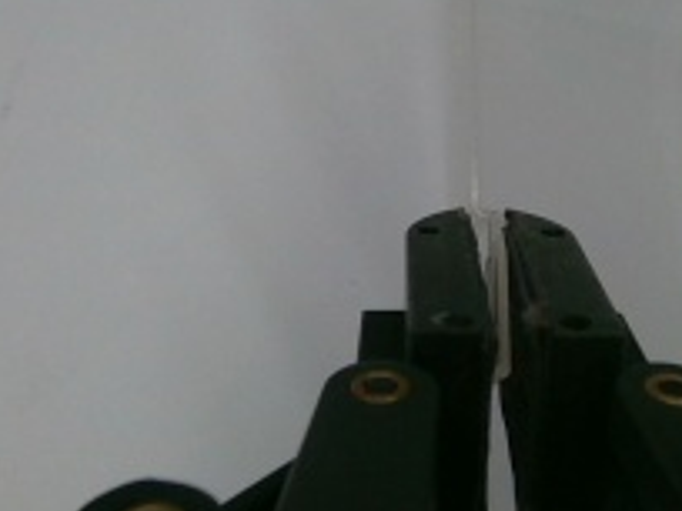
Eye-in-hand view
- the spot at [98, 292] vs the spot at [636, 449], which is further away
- The spot at [98, 292].
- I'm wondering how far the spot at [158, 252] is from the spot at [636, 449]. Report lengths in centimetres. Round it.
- 11 cm.
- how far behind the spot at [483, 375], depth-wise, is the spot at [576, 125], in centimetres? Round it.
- 10 cm.
